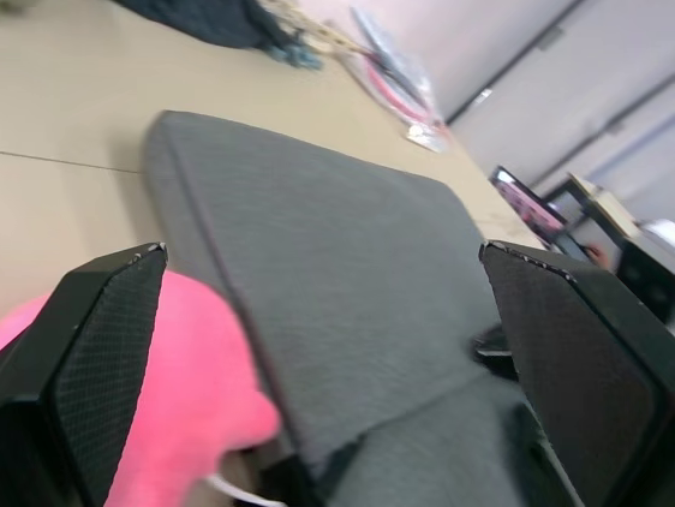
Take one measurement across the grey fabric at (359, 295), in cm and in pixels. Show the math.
Real size ~ 19.0 cm
Opposite edges: (249, 126), (428, 401)
Size in pixels = sqrt((428 - 249)**2 + (401 - 126)**2) = 328 px
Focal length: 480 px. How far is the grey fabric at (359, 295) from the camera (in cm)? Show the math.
Depth = focal length * real size / size in pixels = 480 * 19.0 / 328 = 27.8 cm
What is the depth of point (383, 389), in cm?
21.5
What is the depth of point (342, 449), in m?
0.186
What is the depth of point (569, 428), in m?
0.073
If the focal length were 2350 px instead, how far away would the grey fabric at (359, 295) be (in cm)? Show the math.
Depth = focal length * real size / size in pixels = 2350 * 19.0 / 328 = 136.1 cm
